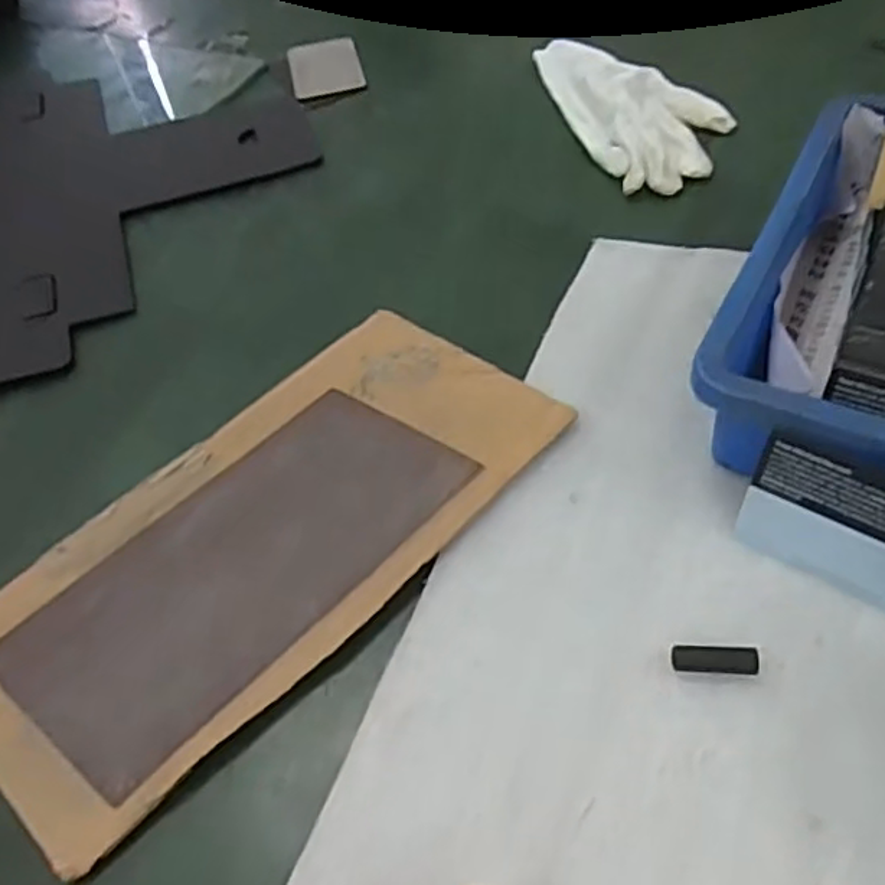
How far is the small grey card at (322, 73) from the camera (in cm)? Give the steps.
Opposite edges: (290, 76), (361, 62)
Real span: about 5.7 cm
Apparent span = sqrt((361 - 290)^2 + (76 - 62)^2) = 72 px
Focal length: about 830 px
Distance from the camera = focal length * real span / apparent span = 830 * 5.7 / 72 = 65.7 cm
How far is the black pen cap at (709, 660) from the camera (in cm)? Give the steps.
Opposite edges: (670, 659), (759, 661)
Real span: about 3.3 cm
Apparent span = sqrt((759 - 670)^2 + (661 - 659)^2) = 89 px
Distance from the camera = focal length * real span / apparent span = 830 * 3.3 / 89 = 30.8 cm
